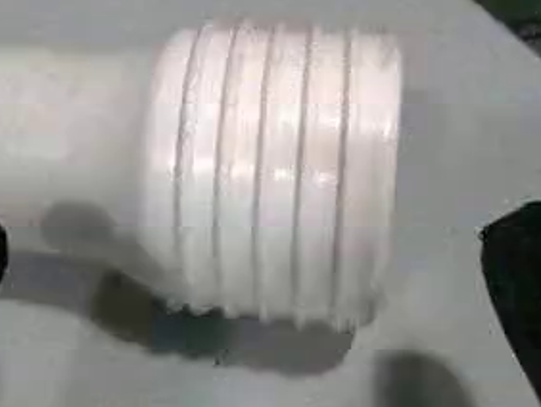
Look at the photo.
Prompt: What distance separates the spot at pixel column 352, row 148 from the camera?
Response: 125mm or so.

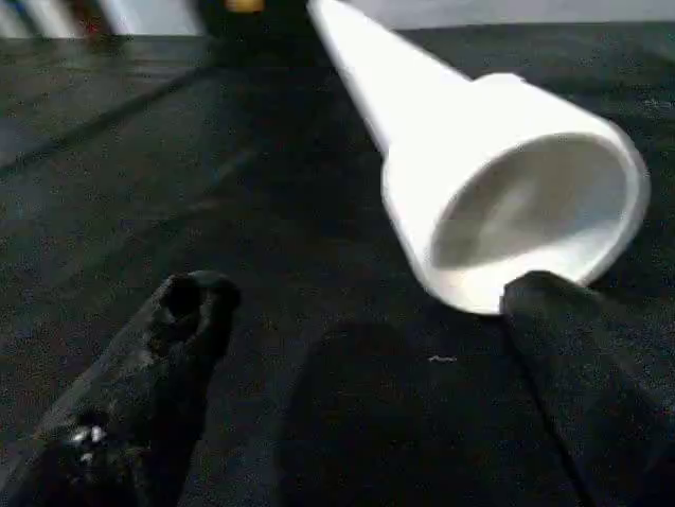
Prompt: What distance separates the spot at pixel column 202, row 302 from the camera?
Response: 82mm or so.

